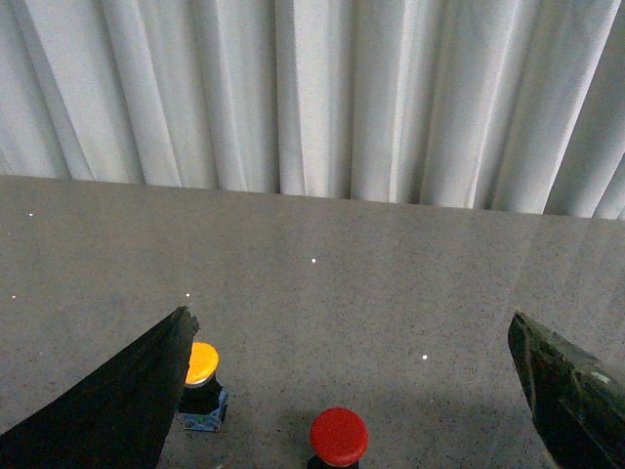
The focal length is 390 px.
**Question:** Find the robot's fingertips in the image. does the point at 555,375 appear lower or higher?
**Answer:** Lower.

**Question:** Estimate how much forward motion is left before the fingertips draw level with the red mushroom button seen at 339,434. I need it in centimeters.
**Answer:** Approximately 8.2 cm.

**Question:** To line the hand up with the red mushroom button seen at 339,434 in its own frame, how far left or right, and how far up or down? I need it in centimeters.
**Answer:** Right 0.9 cm / down 17.2 cm.

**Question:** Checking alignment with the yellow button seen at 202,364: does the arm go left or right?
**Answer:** Left.

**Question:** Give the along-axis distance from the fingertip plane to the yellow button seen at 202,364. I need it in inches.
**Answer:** Approximately 5.4 in.

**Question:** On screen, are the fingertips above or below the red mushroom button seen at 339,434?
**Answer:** Above.

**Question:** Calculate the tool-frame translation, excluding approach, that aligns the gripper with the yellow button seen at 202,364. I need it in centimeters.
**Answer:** Left 9.4 cm / down 16.6 cm.

